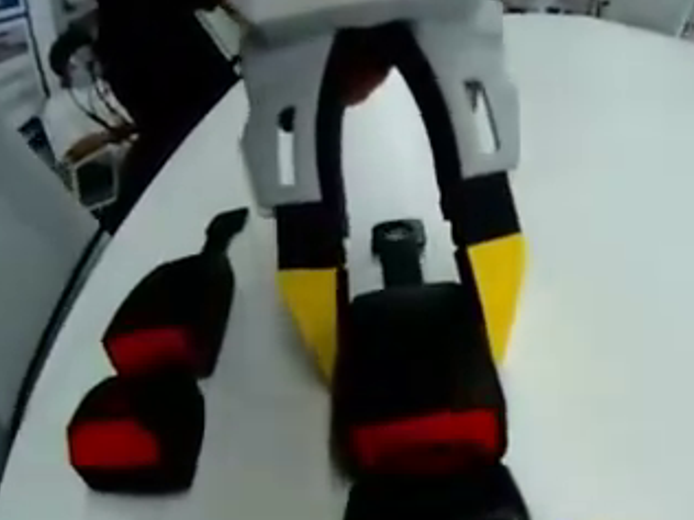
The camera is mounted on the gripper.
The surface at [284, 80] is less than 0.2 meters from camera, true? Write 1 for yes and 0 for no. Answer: 1
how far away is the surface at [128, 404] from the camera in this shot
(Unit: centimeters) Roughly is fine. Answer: Approx. 15 centimeters
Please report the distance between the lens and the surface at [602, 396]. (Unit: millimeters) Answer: Approx. 142 millimeters
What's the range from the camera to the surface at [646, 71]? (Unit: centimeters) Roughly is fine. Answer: Approx. 56 centimeters
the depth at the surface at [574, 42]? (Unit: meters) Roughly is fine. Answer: Approx. 0.78 meters
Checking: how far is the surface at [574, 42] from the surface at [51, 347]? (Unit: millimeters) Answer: Approx. 961 millimeters
